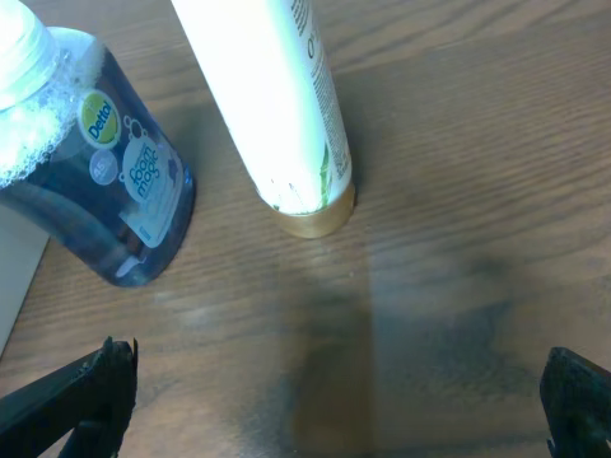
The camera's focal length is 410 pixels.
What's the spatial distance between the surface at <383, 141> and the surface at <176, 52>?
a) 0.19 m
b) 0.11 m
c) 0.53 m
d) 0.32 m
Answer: a) 0.19 m
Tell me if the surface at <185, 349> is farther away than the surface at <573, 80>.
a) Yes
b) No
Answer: b) No
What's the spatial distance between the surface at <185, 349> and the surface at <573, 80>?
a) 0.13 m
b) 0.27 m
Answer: b) 0.27 m
